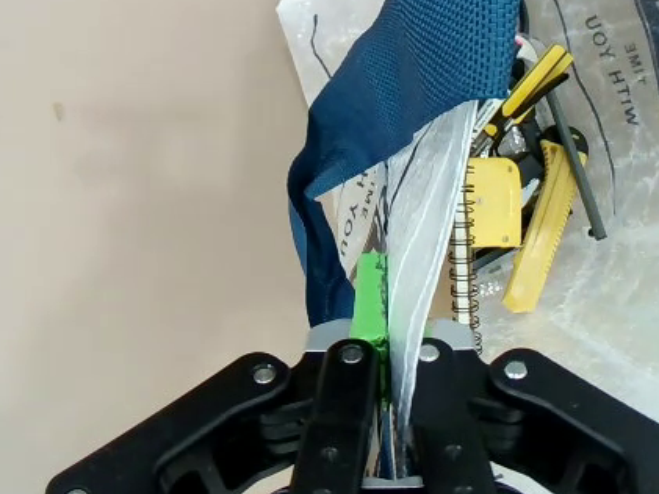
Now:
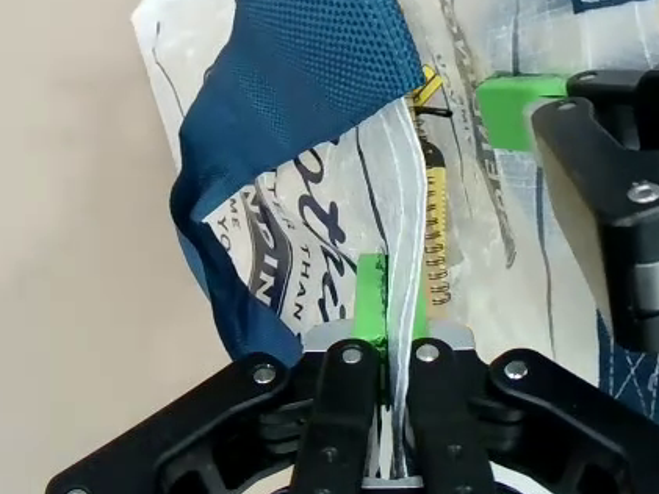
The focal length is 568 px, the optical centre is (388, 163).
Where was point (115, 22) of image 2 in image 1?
out of view
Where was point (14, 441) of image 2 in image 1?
[134, 384]
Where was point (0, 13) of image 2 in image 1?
out of view
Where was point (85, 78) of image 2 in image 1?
[215, 13]
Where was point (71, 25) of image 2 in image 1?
out of view
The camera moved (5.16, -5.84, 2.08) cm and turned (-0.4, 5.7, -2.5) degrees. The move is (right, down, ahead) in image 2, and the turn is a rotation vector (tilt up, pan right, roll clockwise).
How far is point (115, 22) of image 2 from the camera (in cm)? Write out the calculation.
In image 1: out of view, so can't triangulate
Depth: about 35.7 cm
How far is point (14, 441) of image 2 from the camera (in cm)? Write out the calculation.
In image 1: (134, 384)
Lens distortion: too large to triangulate
Depth: about 32.1 cm
